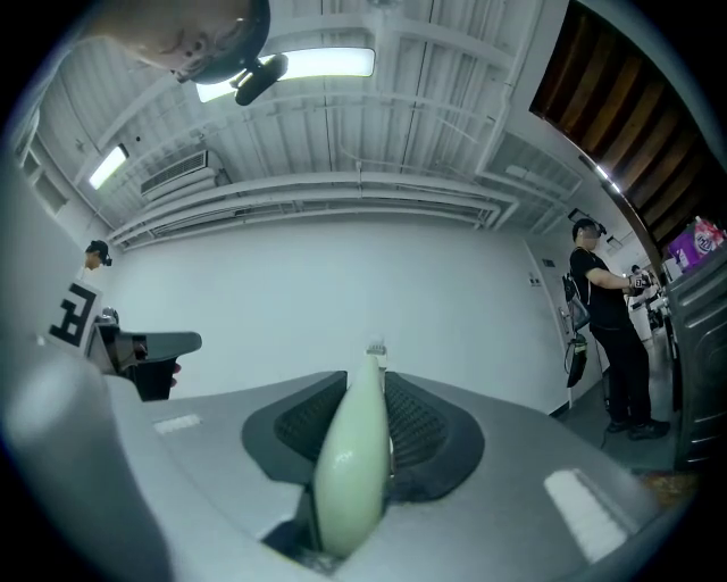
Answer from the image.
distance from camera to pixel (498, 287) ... 145 cm.
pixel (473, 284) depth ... 144 cm.
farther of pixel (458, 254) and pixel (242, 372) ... Pixel (458, 254).
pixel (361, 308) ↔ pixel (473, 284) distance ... 105 cm.
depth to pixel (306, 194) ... 137 cm.
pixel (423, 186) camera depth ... 141 cm.
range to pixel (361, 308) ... 129 cm.
